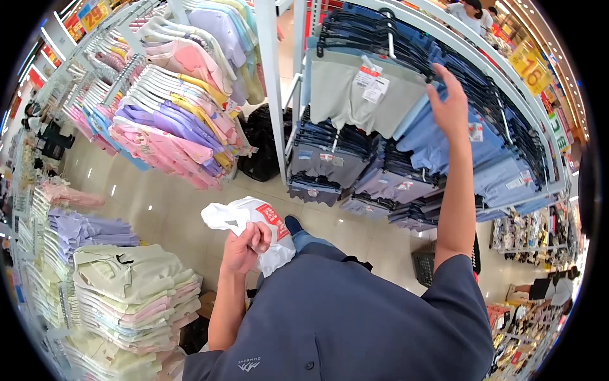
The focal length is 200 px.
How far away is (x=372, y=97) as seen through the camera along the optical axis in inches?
17.31

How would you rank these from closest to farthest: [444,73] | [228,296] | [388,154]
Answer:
[444,73] < [228,296] < [388,154]

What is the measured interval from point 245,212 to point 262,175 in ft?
3.416

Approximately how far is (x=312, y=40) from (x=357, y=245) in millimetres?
1343

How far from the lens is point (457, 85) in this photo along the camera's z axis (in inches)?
8.98

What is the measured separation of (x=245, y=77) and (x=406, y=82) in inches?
30.99

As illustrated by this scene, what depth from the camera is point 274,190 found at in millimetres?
1406

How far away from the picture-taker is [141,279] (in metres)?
0.487

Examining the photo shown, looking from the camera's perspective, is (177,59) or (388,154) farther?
(388,154)

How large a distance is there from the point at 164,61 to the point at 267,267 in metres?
0.771

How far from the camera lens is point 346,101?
487 mm

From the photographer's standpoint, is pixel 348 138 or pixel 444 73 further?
pixel 348 138

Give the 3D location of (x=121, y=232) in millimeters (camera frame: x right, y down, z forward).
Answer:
(-1153, 271, 809)

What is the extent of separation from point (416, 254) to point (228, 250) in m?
1.510

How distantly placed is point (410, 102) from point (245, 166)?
124.1 centimetres

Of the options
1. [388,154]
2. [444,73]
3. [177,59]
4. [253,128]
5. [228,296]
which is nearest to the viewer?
[444,73]

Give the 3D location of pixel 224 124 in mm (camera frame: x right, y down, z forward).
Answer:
(-307, -253, 680)

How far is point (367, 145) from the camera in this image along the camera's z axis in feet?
2.186

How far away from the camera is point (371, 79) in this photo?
15.02 inches

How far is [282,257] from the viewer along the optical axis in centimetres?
44.2

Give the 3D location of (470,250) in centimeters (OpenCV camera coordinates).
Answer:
(32.4, 11.6, 26.2)

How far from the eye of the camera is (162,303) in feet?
1.585
